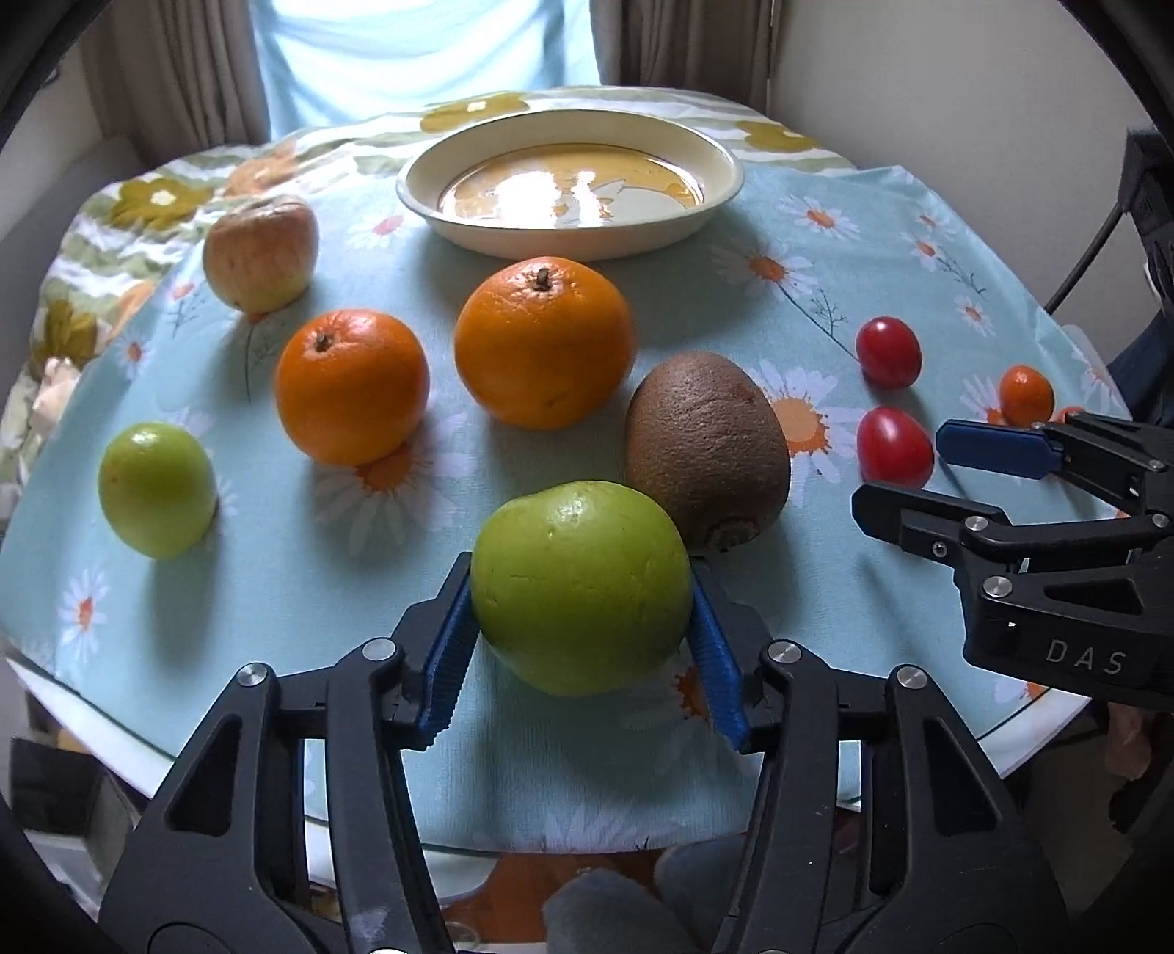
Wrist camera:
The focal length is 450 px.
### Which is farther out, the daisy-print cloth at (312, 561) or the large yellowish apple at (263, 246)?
the large yellowish apple

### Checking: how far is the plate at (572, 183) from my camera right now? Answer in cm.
It's 25.0 centimetres away.

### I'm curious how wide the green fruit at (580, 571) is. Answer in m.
About 0.048 metres.

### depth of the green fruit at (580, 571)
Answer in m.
Depth: 0.085 metres.

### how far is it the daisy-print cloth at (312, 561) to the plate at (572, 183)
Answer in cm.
I get 25.2 centimetres.

